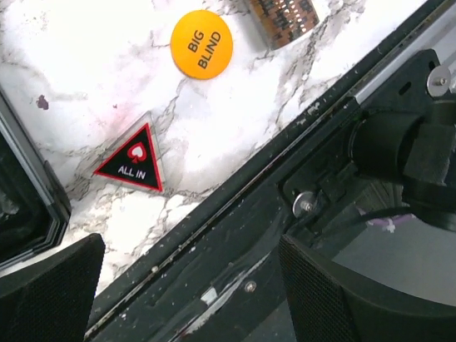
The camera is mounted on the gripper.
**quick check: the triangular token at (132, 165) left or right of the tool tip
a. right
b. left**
b.

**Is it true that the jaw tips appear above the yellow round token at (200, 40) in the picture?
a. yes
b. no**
b.

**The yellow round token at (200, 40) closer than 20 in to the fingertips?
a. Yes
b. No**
a.

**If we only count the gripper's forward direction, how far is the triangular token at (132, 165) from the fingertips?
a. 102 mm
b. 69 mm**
a.

